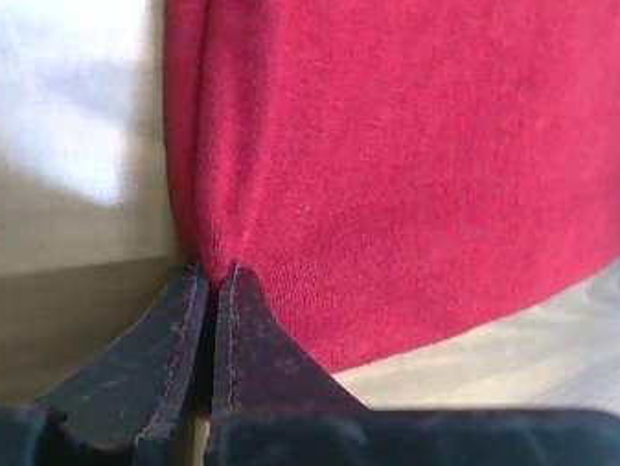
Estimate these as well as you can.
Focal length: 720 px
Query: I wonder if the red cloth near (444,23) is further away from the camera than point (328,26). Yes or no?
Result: Yes
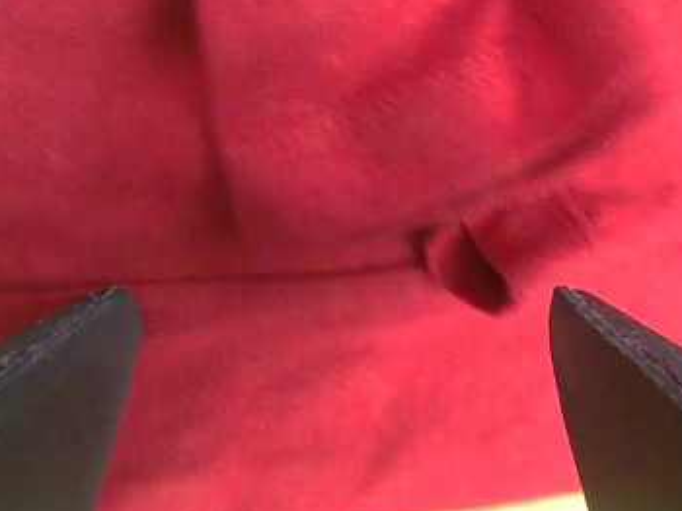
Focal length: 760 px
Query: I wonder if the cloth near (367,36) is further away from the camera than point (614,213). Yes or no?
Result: No
